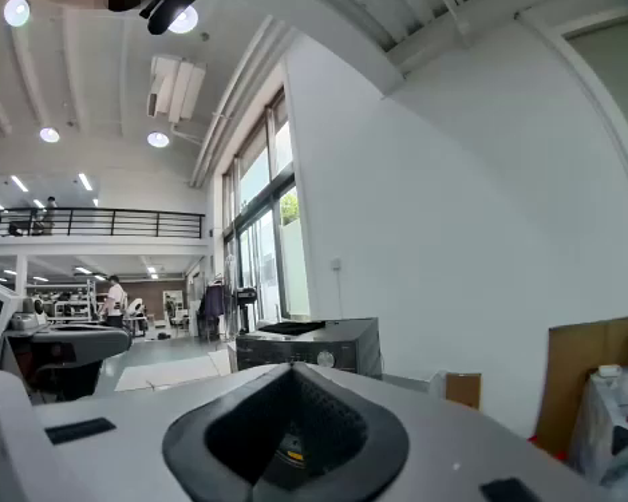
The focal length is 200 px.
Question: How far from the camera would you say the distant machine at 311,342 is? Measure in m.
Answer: Approx. 0.70 m

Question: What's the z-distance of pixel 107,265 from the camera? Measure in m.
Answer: Approx. 3.92 m

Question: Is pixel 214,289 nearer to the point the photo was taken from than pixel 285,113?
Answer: No

